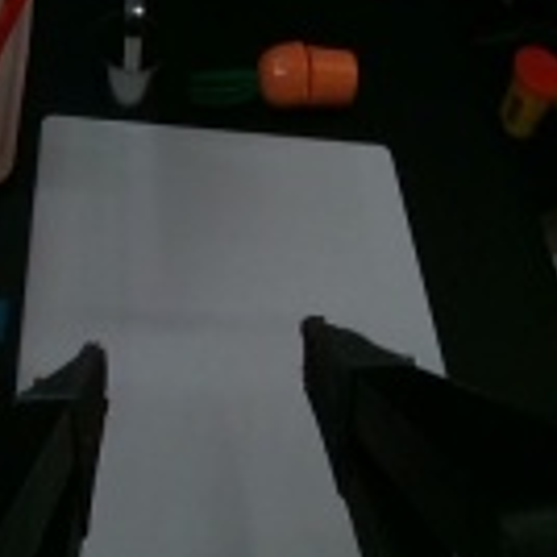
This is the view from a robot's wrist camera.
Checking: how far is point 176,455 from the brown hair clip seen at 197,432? I can't find the brown hair clip in this picture.
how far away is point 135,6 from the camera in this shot 484 mm
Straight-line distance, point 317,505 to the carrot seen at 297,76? 267 mm
